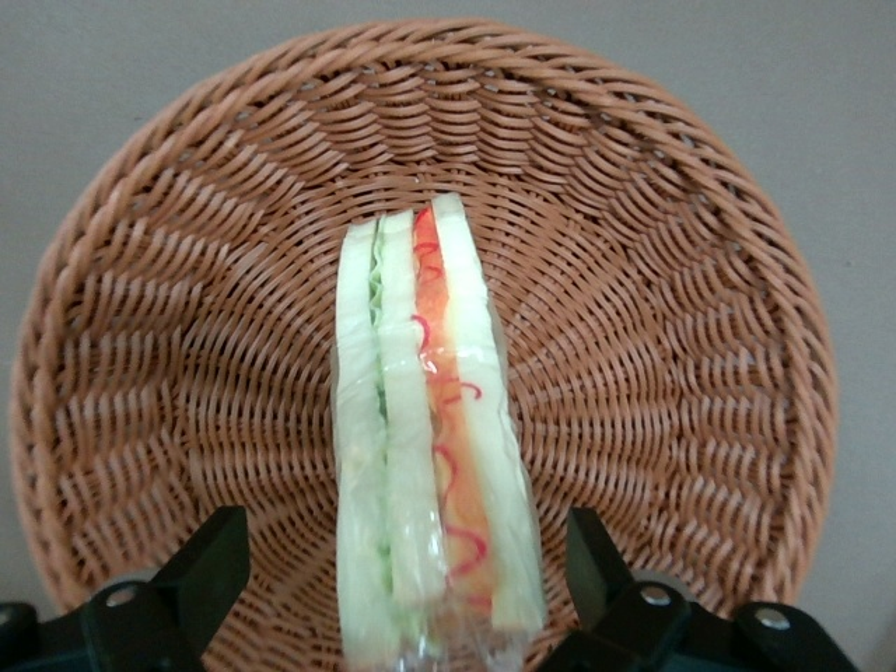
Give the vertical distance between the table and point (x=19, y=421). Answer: It's 2.2 in up.
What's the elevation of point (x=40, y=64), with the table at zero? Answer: Its height is 0.0 in.
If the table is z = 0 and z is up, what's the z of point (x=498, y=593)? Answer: Its height is 5.0 in.
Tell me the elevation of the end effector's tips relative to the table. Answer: The drop is 3.4 in.
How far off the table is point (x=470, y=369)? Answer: It's 3.9 in up.
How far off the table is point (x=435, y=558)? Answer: It's 5.0 in up.
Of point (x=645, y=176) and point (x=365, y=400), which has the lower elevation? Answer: It's point (x=645, y=176).
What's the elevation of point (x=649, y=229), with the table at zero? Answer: Its height is 1.2 in.
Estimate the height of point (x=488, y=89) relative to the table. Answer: Its height is 1.8 in.
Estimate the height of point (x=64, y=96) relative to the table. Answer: It's 0.0 in up.
